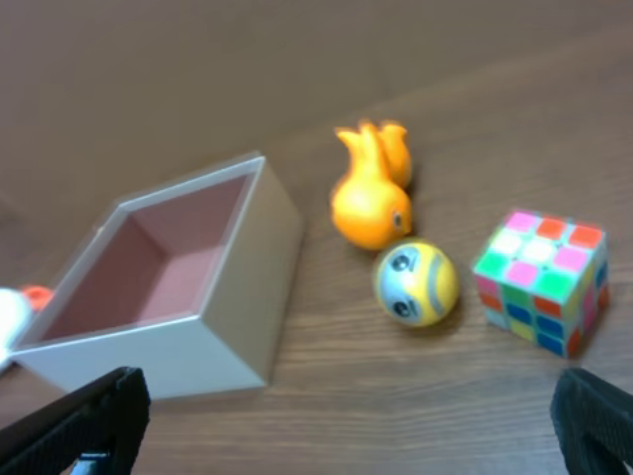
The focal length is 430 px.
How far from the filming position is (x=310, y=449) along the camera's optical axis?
0.279 metres

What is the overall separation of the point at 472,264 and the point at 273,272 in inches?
6.60

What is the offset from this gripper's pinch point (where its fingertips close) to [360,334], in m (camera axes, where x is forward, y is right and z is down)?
(0.234, 0.028, 0.040)

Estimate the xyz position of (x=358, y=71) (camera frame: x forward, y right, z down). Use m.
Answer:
(0.594, 0.059, -0.232)

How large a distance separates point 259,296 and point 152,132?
1.649 feet

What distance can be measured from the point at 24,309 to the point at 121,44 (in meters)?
0.389

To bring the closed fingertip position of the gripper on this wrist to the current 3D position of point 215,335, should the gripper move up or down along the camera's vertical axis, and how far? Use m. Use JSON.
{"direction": "down", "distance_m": 0.032}

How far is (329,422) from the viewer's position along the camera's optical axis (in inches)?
11.28

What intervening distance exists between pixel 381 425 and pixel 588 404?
21.0 cm

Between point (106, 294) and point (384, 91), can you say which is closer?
point (106, 294)

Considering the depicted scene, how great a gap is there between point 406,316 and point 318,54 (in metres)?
0.435

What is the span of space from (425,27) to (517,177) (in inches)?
10.72

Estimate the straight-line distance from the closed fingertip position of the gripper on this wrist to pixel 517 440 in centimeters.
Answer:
18.5

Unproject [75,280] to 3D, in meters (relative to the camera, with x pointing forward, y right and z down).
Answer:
(0.414, -0.225, 0.040)

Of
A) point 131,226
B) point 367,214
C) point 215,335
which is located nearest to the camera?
point 215,335

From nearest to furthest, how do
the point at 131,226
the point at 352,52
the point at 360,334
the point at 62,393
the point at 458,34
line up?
1. the point at 360,334
2. the point at 62,393
3. the point at 131,226
4. the point at 458,34
5. the point at 352,52

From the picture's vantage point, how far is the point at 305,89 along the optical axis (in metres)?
0.629

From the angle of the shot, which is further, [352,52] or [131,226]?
[352,52]

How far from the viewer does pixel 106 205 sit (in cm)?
80.0

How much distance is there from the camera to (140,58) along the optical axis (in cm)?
64.9

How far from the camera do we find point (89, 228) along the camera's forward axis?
29.33 inches

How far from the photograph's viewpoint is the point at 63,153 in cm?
80.8

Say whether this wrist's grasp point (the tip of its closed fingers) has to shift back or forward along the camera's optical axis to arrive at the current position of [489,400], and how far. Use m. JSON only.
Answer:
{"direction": "forward", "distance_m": 0.154}

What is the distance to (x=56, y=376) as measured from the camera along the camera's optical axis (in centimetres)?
37.1

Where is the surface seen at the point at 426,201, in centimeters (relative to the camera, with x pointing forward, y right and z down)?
(40.8, 10.7, -3.5)

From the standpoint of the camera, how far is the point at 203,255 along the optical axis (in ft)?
1.686

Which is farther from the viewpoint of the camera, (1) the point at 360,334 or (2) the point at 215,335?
(1) the point at 360,334
